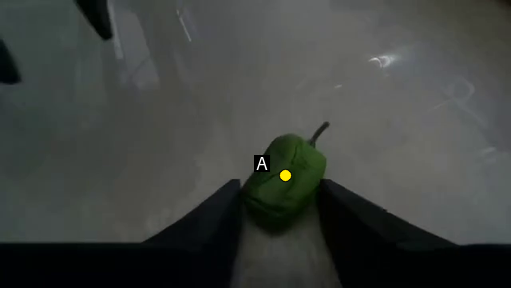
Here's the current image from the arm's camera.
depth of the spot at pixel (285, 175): 4 inches
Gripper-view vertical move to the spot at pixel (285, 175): up
